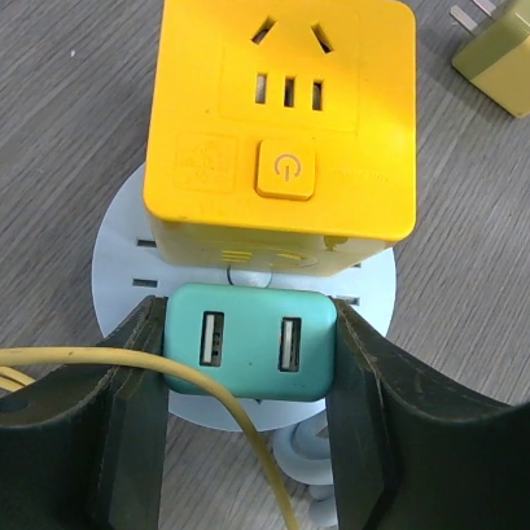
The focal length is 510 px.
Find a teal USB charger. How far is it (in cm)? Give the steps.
Pixel: (262, 341)
Edges: (165, 337), (333, 348)
Span in pixels = √((333 − 165)² + (348 − 337)²) = 168 px
Physical span ≈ 3.9 cm
Distance from the camera = focal length × physical span ÷ span in pixels = 510 × 3.9 ÷ 168 = 11.8 cm
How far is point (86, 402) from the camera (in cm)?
7.5
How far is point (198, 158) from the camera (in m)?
0.107
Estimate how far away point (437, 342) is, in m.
0.213
